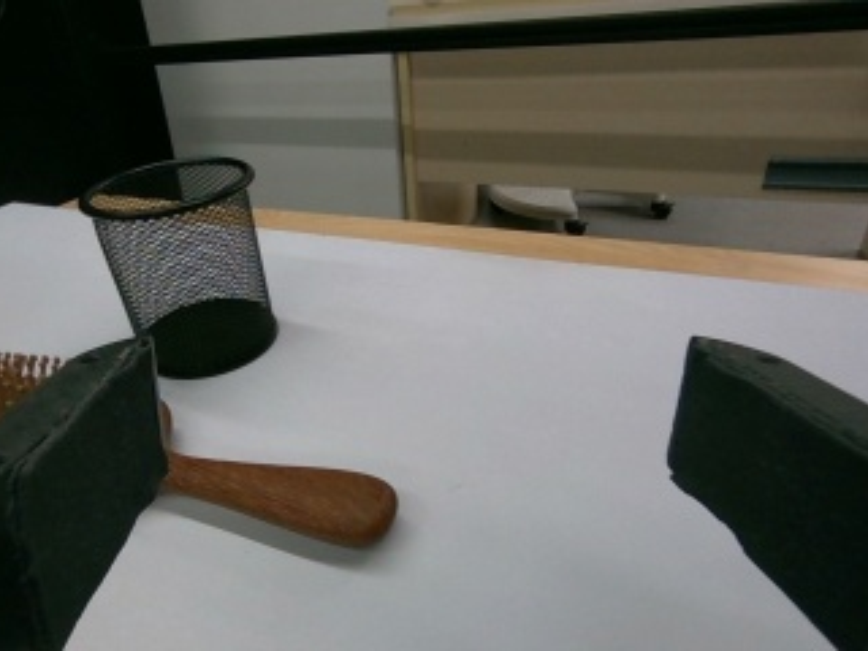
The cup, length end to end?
12.6 centimetres
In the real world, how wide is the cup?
7.5 centimetres
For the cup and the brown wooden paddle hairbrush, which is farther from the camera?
the cup
